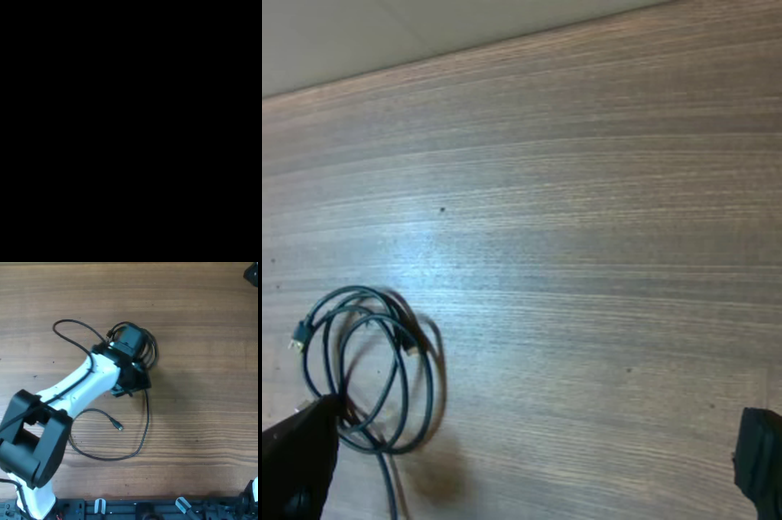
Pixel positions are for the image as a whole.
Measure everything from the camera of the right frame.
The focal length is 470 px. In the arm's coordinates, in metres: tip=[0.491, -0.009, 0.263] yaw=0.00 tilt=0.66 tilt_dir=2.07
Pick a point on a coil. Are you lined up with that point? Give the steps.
Coil: pixel (376, 367)
Where the gripper would land if it went straight down: (673, 352)
Error right in the picture ≈ -0.280 m
Error up in the picture ≈ -0.022 m
Picture right, in the arm's axes = (cos(yaw), sin(yaw)) = (cos(0.00), sin(0.00)) = (1.000, 0.000)
Picture up, in the arm's axes = (-sin(yaw), cos(yaw)) = (0.000, 1.000)
Move = error right × picture right + error up × picture up = -0.280 × (1.000, 0.000) + (-0.022) × (0.000, 1.000) = (-0.280, -0.022) m
Goal = tip + move = (0.491, -0.009) + (-0.280, -0.022) = (0.211, -0.031) m
Length of the move = √((-0.280)² + (-0.022)²) = 0.281 m
Lined up (within 0.02 m)? 0.281 ≥ 0.02, so no
